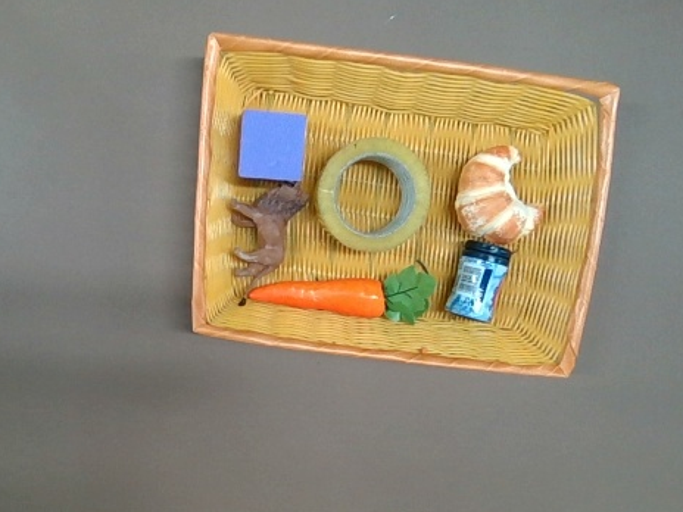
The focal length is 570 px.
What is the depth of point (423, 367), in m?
0.640
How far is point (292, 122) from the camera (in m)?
0.531
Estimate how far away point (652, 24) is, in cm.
57.9
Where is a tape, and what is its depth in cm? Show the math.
Location: (374, 237)
Endpoints: (347, 247), (399, 143)
Size in pixels = √((399 - 347)² + (247 - 143)²) = 116 px
True size ≈ 11.3 cm
Distance from the camera = focal length · true size / size in pixels = 570 · 11.3 / 116 = 55.5 cm
